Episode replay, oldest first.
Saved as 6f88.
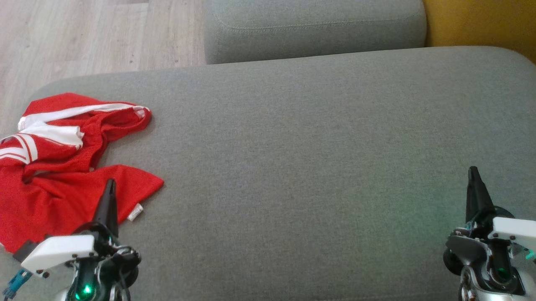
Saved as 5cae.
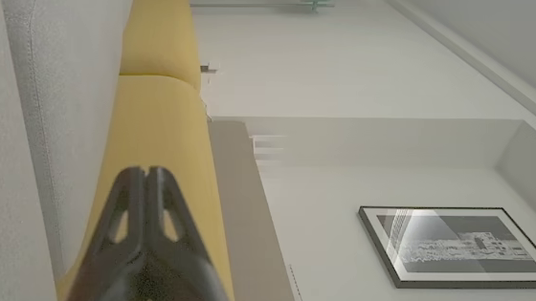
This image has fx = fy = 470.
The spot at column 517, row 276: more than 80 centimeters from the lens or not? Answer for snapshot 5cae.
yes
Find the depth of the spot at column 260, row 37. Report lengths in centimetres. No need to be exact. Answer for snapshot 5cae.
approx. 310 centimeters
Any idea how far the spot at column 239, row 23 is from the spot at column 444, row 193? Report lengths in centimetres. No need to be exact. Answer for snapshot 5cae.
approx. 170 centimeters
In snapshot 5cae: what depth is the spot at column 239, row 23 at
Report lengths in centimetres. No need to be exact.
approx. 328 centimeters
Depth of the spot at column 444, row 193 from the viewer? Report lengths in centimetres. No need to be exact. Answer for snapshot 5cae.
approx. 239 centimeters
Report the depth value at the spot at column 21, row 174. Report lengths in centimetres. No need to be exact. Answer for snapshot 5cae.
approx. 39 centimeters
